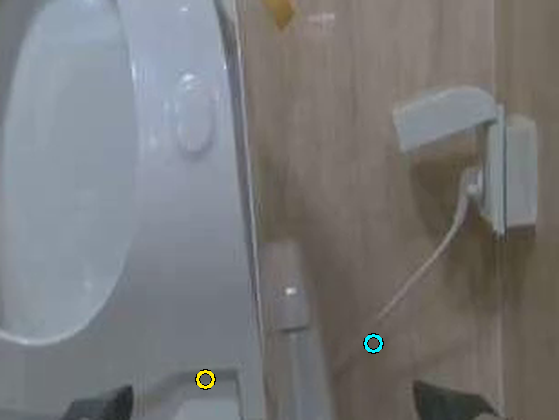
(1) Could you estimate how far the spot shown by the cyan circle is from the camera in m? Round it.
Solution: 0.85m
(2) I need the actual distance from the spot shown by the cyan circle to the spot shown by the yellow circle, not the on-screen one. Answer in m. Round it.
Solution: 0.41m
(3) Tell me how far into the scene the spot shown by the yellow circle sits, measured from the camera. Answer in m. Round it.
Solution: 0.50m
